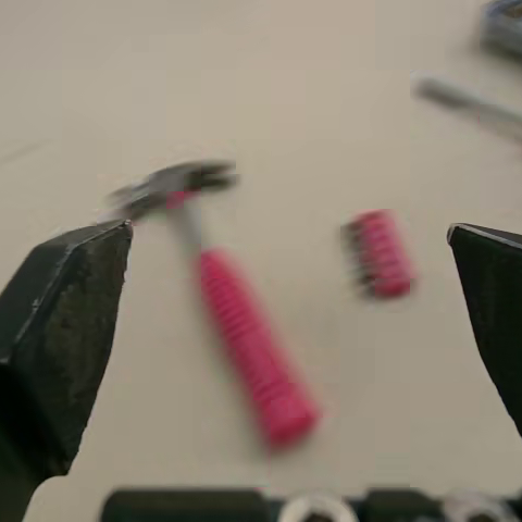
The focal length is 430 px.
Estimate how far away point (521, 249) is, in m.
0.07
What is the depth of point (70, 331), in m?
0.07
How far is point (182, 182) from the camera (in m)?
0.23
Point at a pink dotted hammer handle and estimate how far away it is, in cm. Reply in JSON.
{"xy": [286, 412], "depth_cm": 15.4}
